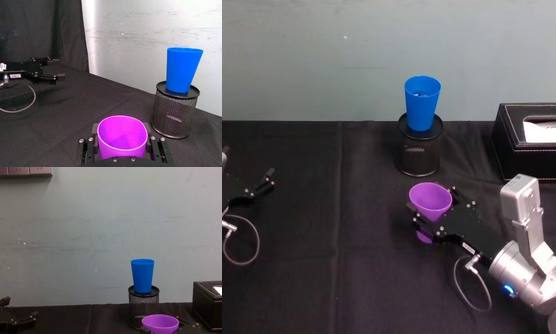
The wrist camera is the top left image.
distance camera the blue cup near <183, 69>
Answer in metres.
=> 0.247 m
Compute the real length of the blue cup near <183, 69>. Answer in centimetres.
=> 9.5 cm
